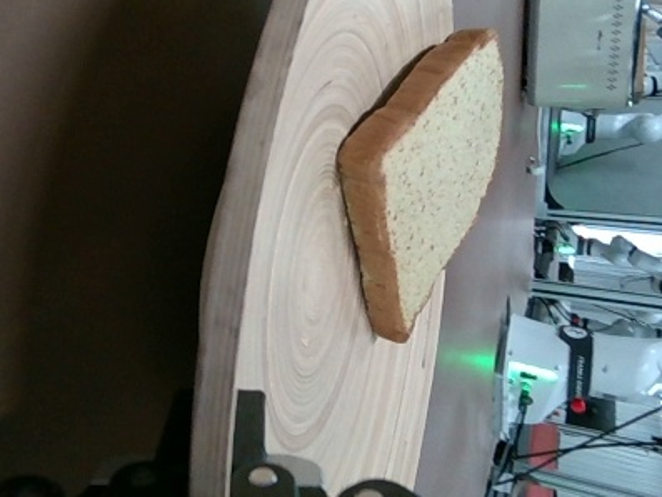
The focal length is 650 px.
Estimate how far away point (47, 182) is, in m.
0.144
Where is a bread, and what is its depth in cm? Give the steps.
Location: (427, 177)
Edge pixels: (358, 270), (491, 32)
Size in pixels = sqrt((491 - 358)**2 + (270 - 32)**2) = 273 px
Physical size ~ 13.0 cm
Depth = focal length * physical size / size in pixels = 650 * 13.0 / 273 = 31.0 cm
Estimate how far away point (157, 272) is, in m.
0.186
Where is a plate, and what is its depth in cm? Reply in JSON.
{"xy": [320, 195], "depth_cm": 24.1}
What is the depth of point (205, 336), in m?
0.120
